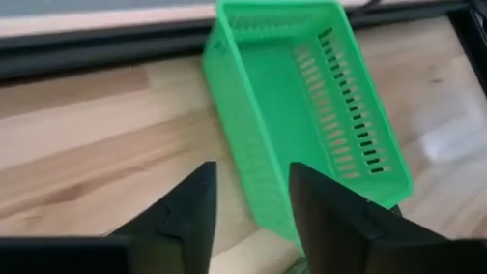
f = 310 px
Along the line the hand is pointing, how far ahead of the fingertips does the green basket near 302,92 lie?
16.4 centimetres
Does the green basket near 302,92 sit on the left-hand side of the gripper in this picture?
no
